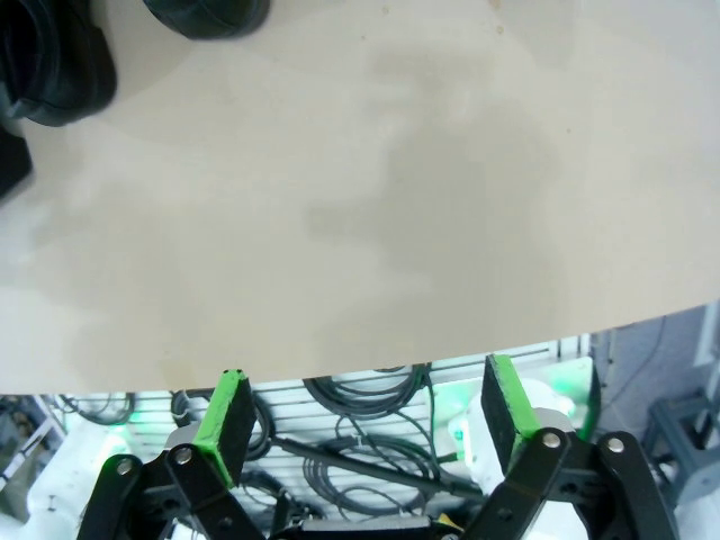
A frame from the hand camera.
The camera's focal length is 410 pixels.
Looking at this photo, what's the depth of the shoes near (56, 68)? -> ~207mm
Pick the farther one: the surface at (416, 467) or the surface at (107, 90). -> The surface at (416, 467)
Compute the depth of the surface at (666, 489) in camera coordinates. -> ~1312mm
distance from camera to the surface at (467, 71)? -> ~254mm
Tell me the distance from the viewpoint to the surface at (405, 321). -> ~346mm
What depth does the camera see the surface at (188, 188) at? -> ~315mm
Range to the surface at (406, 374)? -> ~549mm
